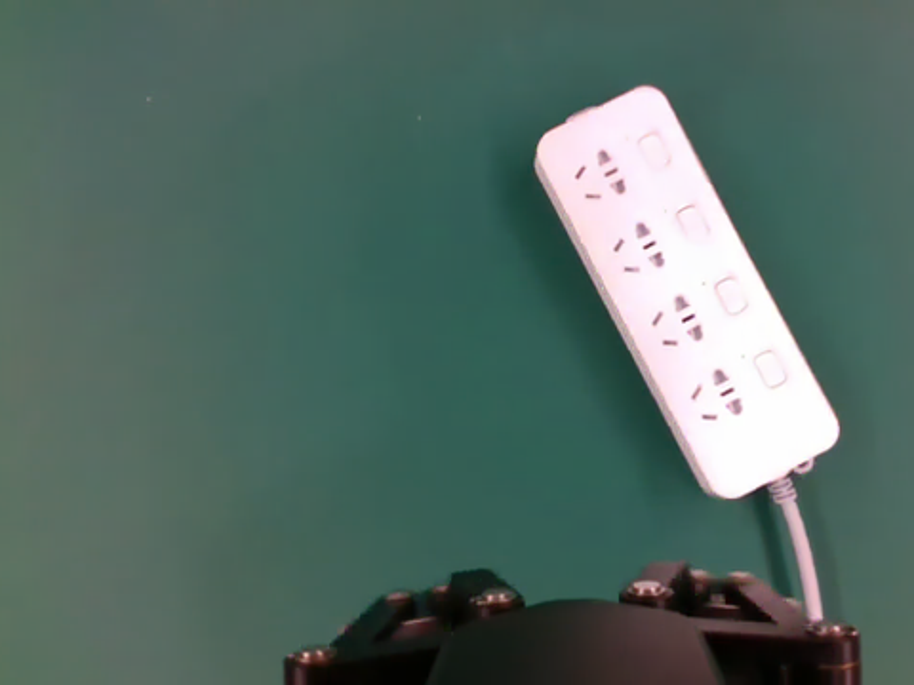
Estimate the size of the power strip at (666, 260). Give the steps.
Actual span ≈ 21.0 cm
Endpoints: (586, 109), (782, 477)
Span in the image = √((782 − 586)² + (477 − 109)²) = 417 px
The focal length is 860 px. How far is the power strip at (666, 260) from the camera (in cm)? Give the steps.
Distance from the camera = focal length × actual span ÷ span in the image = 860 × 21.0 ÷ 417 = 43.3 cm
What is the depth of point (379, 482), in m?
0.440
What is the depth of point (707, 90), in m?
0.471
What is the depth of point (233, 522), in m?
0.433
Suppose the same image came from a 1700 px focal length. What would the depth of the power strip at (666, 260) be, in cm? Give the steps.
Distance from the camera = focal length × actual span ÷ span in the image = 1700 × 21.0 ÷ 417 = 85.6 cm
